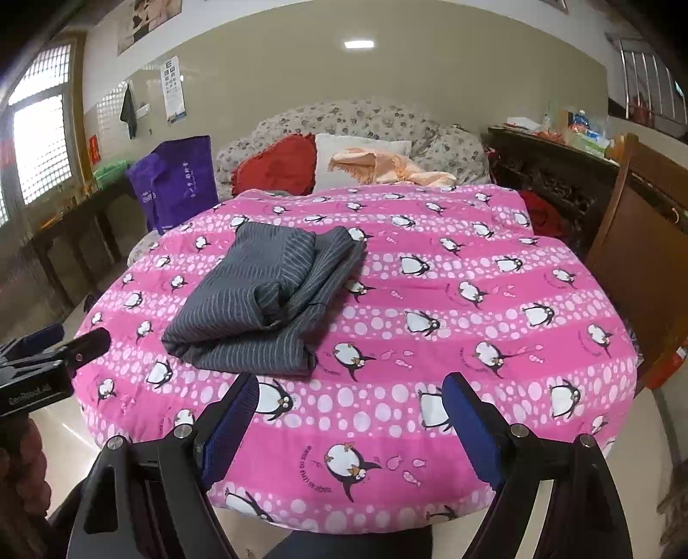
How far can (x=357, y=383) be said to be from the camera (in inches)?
11.84

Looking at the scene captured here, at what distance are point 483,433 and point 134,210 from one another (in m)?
2.618

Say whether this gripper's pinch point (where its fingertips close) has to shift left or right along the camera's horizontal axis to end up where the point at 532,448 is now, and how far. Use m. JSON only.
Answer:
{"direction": "right", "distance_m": 0.057}

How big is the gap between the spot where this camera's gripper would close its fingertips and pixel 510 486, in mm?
93

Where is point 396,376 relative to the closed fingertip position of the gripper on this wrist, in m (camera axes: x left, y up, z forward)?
(-0.058, -0.050, 0.173)

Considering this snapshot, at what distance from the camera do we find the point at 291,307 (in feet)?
1.066

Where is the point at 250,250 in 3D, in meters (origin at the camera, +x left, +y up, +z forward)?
(0.180, 0.100, 0.466)

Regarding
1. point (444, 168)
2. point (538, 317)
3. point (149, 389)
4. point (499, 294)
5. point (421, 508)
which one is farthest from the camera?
point (444, 168)

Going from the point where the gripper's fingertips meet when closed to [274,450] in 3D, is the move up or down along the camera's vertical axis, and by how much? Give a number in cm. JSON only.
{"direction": "down", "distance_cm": 11.1}

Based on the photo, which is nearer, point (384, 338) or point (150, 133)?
point (384, 338)

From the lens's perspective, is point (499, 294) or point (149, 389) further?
point (499, 294)

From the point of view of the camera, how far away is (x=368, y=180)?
92.7 cm

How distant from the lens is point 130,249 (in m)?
1.944

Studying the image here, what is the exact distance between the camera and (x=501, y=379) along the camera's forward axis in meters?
0.283

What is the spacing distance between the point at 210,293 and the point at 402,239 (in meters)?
0.363

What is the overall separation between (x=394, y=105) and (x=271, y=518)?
1.402 meters

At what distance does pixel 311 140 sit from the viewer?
3.322ft

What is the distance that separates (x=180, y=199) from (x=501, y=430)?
1.044 metres

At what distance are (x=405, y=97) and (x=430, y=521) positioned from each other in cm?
159.7

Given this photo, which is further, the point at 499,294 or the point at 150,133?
the point at 150,133

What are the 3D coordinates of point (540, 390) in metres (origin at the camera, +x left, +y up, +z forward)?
(-0.243, -0.109, 0.254)

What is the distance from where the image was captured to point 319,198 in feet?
2.262

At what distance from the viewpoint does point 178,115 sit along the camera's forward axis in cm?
120.8

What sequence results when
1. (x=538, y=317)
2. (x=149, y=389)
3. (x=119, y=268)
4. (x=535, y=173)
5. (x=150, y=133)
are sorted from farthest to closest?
(x=119, y=268) > (x=150, y=133) > (x=535, y=173) > (x=538, y=317) > (x=149, y=389)

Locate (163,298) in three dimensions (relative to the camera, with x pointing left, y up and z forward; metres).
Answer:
(0.373, 0.011, 0.448)

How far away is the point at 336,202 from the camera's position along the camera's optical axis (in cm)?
63.4

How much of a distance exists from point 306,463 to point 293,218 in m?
0.498
